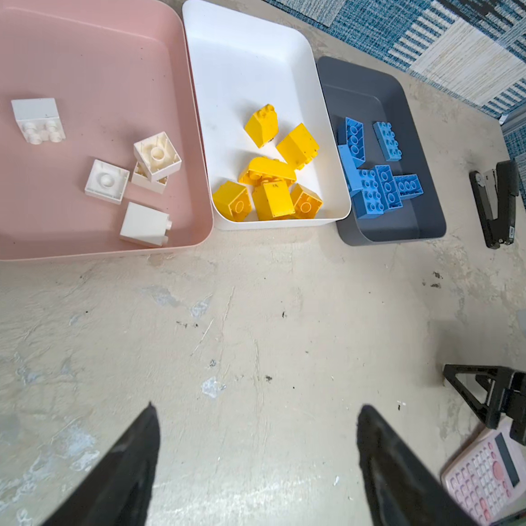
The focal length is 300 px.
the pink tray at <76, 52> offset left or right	left by 19 centimetres
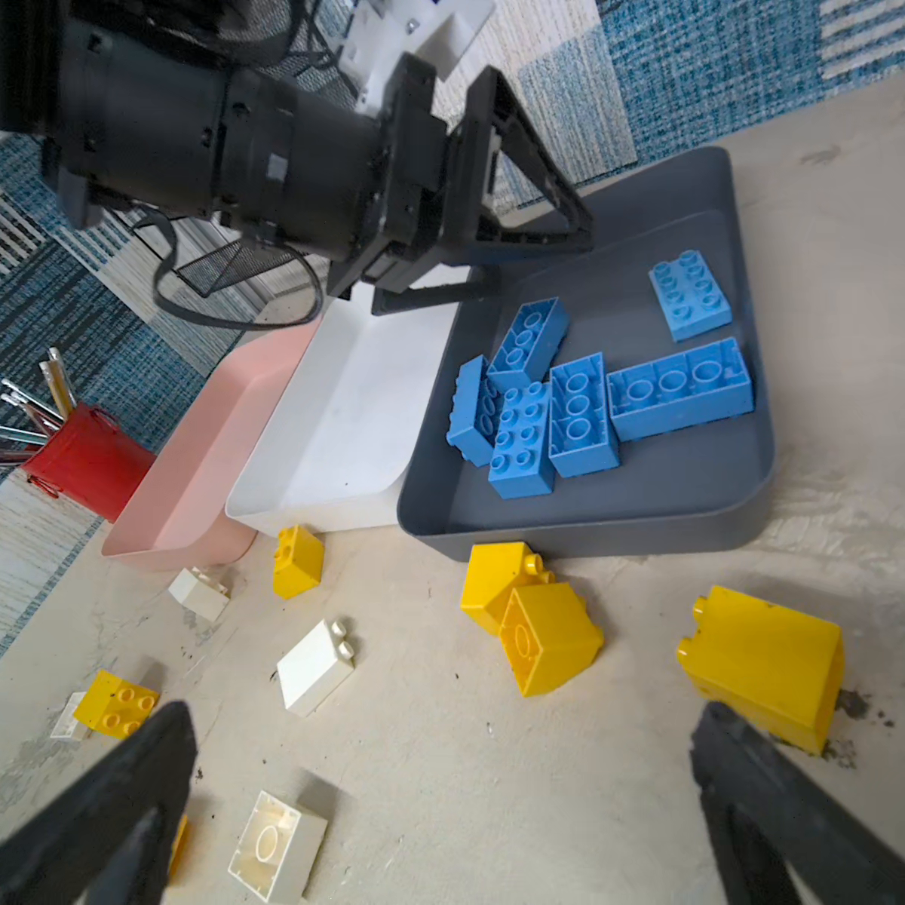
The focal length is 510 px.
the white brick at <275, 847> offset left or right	left by 8 centimetres
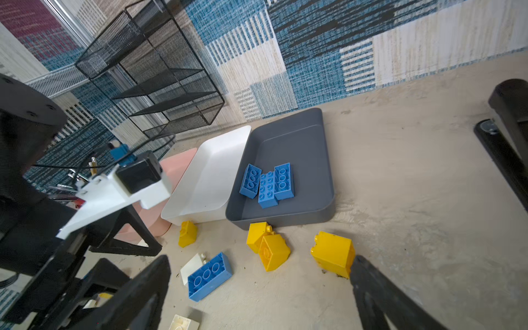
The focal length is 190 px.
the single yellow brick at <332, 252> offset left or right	right by 8 centimetres
